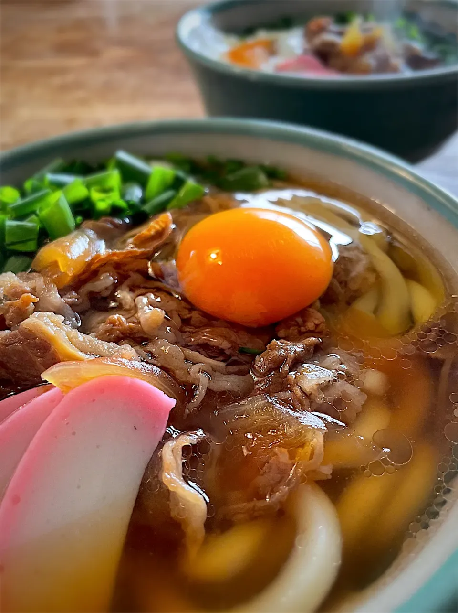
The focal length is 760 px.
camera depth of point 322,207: 229 millimetres
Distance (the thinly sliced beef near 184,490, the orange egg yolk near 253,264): 60 millimetres
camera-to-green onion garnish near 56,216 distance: 208 millimetres
